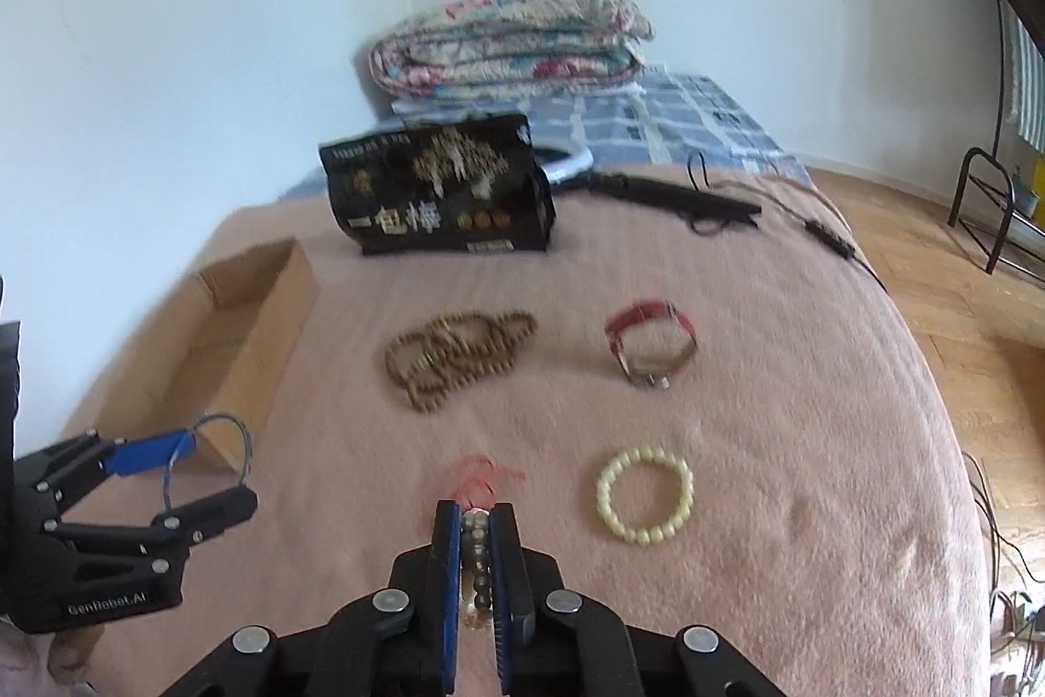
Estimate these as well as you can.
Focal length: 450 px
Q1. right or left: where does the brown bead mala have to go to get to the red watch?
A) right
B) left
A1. A

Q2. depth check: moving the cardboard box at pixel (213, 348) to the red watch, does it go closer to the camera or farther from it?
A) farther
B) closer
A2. B

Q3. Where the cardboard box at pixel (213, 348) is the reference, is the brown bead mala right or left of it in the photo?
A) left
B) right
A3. B

